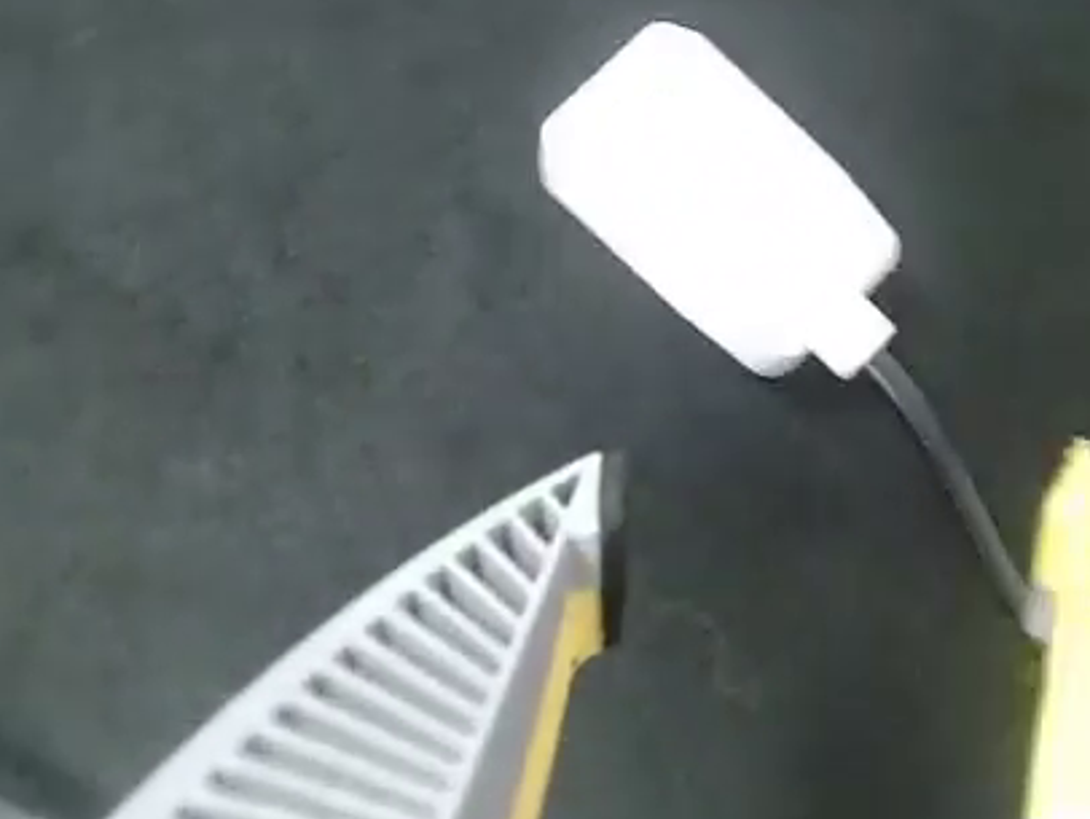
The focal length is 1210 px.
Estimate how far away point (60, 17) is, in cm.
19.9
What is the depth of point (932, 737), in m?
0.19
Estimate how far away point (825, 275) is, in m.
0.18
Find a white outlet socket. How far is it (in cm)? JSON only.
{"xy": [720, 237], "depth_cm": 18.4}
